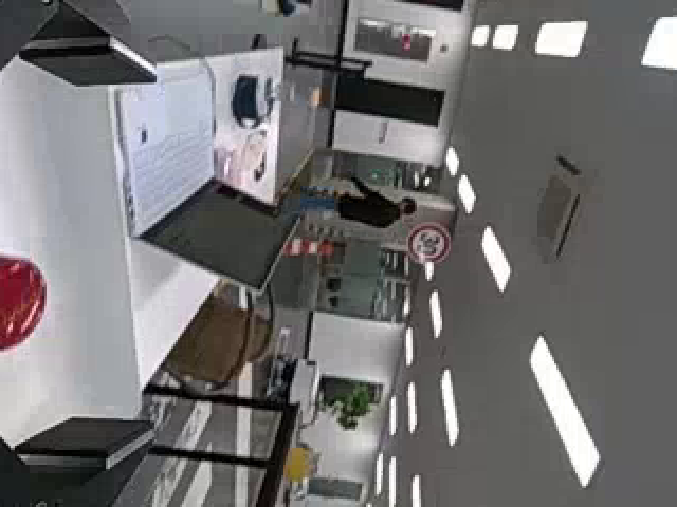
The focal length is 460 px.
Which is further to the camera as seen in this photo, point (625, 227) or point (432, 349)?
point (432, 349)

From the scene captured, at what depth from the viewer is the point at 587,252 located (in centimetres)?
306.6

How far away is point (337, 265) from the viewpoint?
945.0cm

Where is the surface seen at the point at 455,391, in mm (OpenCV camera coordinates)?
(1445, 1702, 5516)

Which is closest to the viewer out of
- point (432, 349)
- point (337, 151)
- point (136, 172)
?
point (136, 172)

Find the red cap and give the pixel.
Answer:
(17,303)

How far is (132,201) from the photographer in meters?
0.763

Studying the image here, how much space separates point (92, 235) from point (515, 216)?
452.6cm

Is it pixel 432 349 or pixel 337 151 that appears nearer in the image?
pixel 432 349

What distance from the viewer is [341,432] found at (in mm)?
8715

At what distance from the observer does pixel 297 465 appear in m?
2.070

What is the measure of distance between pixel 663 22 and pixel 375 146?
5.925 metres

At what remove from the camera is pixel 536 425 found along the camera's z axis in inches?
136.06

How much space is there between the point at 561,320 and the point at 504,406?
1223 millimetres

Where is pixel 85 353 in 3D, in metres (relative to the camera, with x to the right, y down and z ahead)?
(-0.229, 0.092, 0.435)

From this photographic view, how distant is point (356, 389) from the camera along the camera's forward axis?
9013 mm

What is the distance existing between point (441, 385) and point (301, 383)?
214.0 cm

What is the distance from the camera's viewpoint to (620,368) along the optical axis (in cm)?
254.5
